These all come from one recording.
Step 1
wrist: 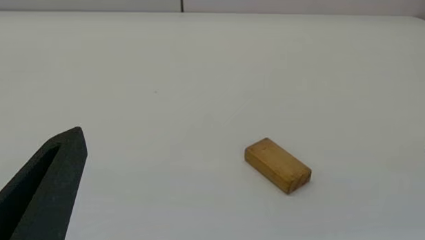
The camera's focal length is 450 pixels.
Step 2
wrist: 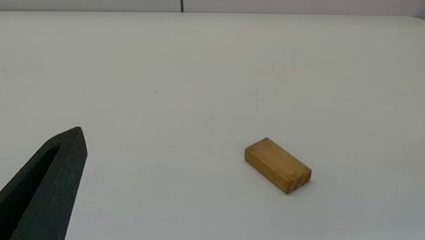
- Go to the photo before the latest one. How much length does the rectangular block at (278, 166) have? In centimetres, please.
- about 6.1 cm
